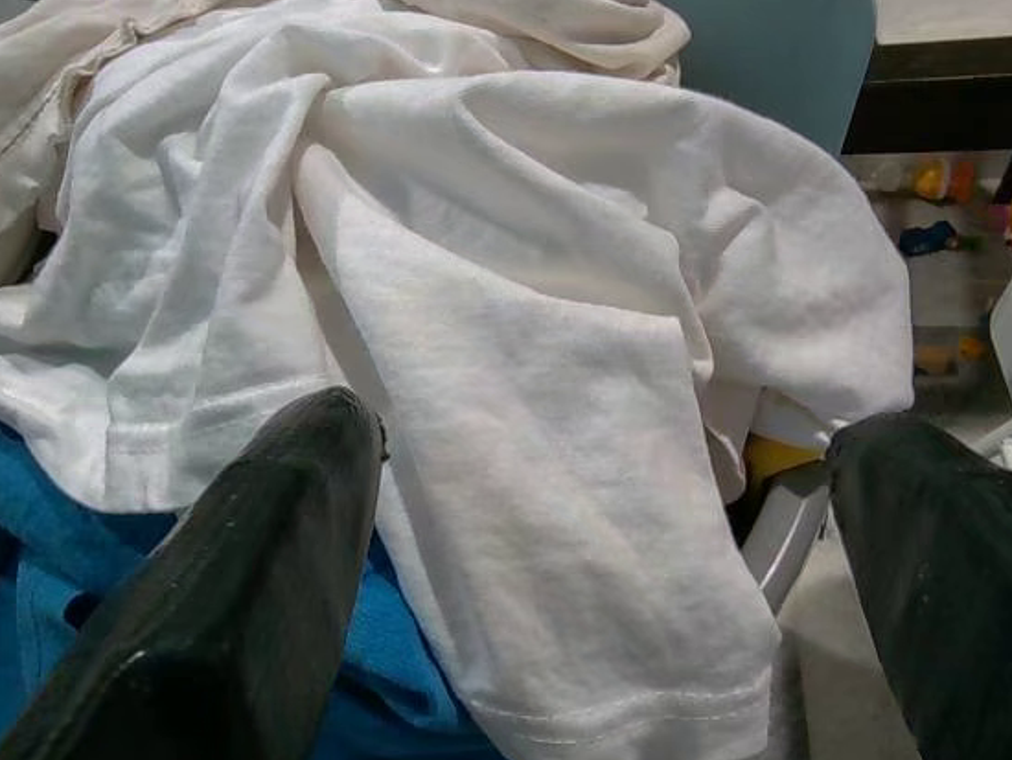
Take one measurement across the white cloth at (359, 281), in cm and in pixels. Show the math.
Actual size ≈ 15.7 cm
Endpoints: (78, 119), (717, 487)
Apparent size = √((717 − 78)² + (487 − 119)²) = 737 px
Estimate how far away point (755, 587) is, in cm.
14.5
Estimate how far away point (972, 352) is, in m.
0.968
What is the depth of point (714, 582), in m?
0.135
